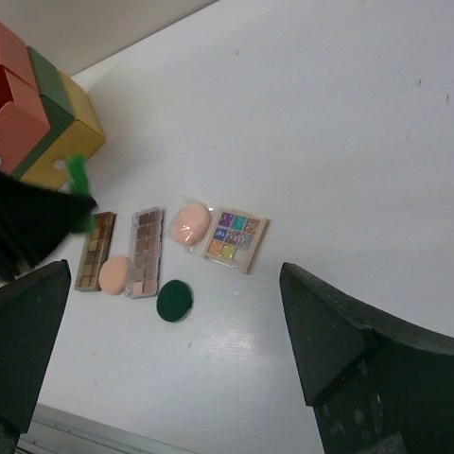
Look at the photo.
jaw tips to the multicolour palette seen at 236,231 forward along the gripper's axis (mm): 202
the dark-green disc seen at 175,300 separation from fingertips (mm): 321
